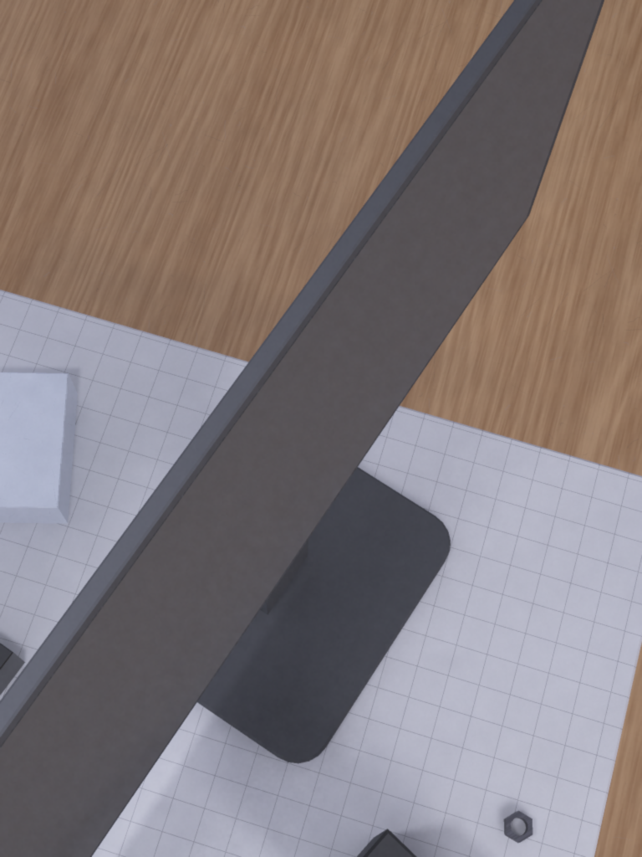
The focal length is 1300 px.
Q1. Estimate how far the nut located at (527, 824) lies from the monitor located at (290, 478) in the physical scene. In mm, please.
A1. 398

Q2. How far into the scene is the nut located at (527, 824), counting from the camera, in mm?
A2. 942

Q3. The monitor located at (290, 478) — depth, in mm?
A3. 690

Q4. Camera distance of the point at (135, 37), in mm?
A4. 1919

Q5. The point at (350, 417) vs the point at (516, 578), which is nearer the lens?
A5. point at (350, 417)

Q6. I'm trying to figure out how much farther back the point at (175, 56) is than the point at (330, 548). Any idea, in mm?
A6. 902

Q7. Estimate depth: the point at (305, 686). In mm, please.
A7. 972

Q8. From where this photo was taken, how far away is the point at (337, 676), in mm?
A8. 975

